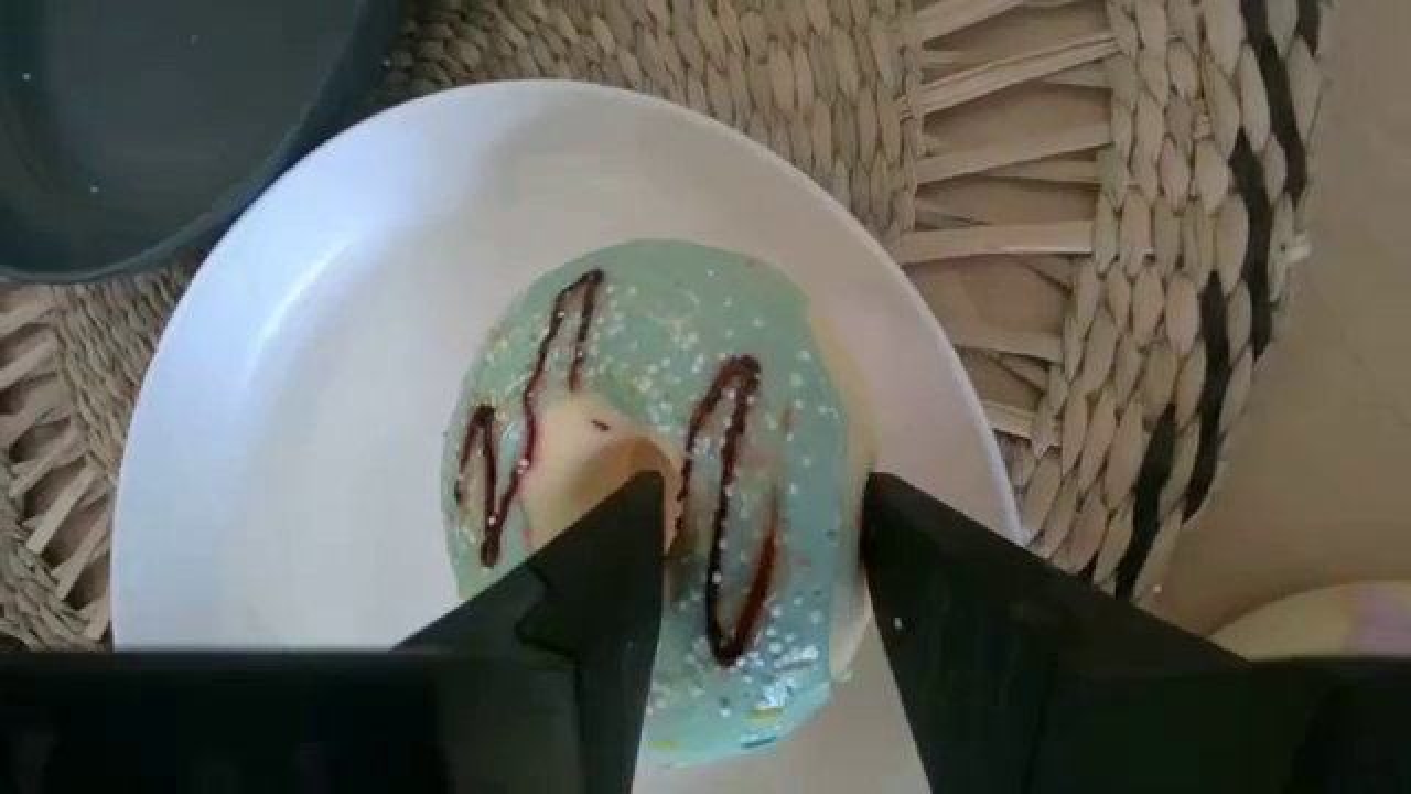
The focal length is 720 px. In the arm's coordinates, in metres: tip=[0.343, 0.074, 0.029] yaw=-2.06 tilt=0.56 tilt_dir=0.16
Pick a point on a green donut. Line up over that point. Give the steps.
Green donut: at (761, 453)
Spot straight below the gripper: (773, 515)
Gap right in the image ~ 0.001 m
Gap up in the image ~ 0.009 m
Image right, in the arm's axes = (cos(yaw), sin(yaw)) = (cos(-2.06), sin(-2.06)) = (-0.470, -0.883)
Image up, in the arm's axes = (-sin(yaw), cos(yaw)) = (0.883, -0.470)
Move = gap right * image right + gap up * image up = 0.001 * (-0.470, -0.883) + 0.009 * (0.883, -0.470) = (0.007, -0.005) m
New position = tip + move = (0.343, 0.074) + (0.007, -0.005) = (0.350, 0.069) m
Distance to move = sqrt(0.007**2 + (-0.005)**2) = 0.009 m
Lined up before the move (within 0.02 m)? 0.009 < 0.02, so yes
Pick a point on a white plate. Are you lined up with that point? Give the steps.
White plate: at (289, 376)
Spot straight below the gripper: (773, 515)
Gap right in the image ~ -0.126 m
Gap up in the image ~ 0.027 m
Image right, in the arm's axes = (cos(yaw), sin(yaw)) = (cos(-2.06), sin(-2.06)) = (-0.470, -0.883)
Image up, in the arm's axes = (-sin(yaw), cos(yaw)) = (0.883, -0.470)
Move = gap right * image right + gap up * image up = -0.126 * (-0.470, -0.883) + 0.027 * (0.883, -0.470) = (0.083, 0.099) m
New position = tip + move = (0.343, 0.074) + (0.083, 0.099) = (0.426, 0.173) m
Distance to move = sqrt(0.083**2 + 0.099**2) = 0.129 m
Lined up (within 0.02 m)? 0.129 >= 0.02, so no
